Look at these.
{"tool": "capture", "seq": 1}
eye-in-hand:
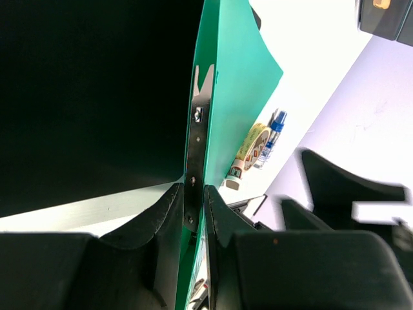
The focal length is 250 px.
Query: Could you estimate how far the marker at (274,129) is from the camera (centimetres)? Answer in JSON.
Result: {"answer_cm": 50.0}
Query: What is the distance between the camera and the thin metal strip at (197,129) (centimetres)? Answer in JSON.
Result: {"answer_cm": 13.4}
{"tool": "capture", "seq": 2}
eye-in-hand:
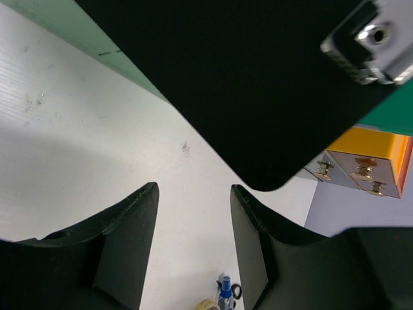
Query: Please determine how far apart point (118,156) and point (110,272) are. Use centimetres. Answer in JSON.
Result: {"answer_cm": 23.4}
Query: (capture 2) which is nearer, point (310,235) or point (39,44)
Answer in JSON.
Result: {"answer": "point (310,235)"}
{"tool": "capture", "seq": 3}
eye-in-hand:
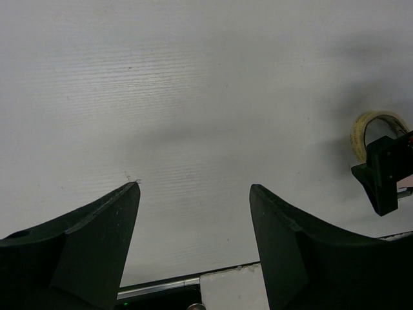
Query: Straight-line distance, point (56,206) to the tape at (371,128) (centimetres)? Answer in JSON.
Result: {"answer_cm": 41.9}
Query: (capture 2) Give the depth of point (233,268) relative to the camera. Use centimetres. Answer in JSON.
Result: {"answer_cm": 54.1}
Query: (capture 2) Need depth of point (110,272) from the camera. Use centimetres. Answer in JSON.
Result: {"answer_cm": 7.6}
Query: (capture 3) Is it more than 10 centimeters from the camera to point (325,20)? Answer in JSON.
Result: {"answer": true}
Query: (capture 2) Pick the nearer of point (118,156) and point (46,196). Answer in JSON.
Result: {"answer": "point (46,196)"}
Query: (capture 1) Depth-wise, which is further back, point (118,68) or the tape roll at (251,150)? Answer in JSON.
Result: {"answer": "tape roll at (251,150)"}
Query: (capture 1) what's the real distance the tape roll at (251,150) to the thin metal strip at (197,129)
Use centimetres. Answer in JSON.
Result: {"answer_cm": 35.0}
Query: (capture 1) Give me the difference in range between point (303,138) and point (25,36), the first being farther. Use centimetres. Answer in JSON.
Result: {"answer_cm": 76.9}
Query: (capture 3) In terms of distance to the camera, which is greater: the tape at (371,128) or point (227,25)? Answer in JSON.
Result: {"answer": "tape at (371,128)"}
